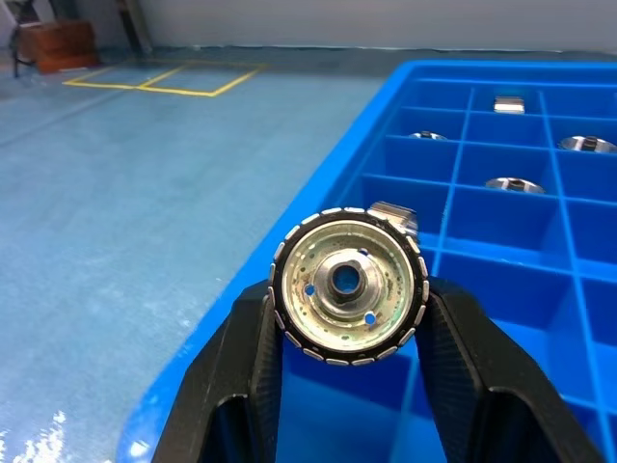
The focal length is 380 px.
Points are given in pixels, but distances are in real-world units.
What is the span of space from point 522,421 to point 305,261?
0.055m

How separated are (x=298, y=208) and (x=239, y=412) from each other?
10.7 centimetres

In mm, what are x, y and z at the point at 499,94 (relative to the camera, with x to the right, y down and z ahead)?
(145, -108, 284)

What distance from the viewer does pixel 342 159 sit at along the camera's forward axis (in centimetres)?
19.5

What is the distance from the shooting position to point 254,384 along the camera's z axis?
66mm

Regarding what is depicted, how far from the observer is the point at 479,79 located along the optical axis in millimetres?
289

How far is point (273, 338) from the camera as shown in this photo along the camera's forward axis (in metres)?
0.085

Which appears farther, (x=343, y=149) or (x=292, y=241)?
(x=343, y=149)

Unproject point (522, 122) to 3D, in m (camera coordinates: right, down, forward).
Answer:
(0.143, -0.076, 0.250)

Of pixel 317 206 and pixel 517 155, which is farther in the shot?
pixel 517 155

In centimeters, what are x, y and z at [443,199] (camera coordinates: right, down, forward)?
(7.5, -2.1, 20.8)

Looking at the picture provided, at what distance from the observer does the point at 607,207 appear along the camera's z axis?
18.5cm

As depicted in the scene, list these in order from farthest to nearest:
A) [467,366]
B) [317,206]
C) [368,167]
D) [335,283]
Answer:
[368,167] → [317,206] → [335,283] → [467,366]

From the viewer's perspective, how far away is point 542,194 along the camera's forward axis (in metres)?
0.190

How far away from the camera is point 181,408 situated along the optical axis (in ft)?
0.205

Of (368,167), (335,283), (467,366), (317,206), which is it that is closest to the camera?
(467,366)

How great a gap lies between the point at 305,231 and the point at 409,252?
0.085 ft

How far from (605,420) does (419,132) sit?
218 mm

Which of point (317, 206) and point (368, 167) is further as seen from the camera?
point (368, 167)

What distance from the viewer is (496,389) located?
62 mm

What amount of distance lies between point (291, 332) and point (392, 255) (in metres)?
0.030

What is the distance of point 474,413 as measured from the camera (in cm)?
6.4
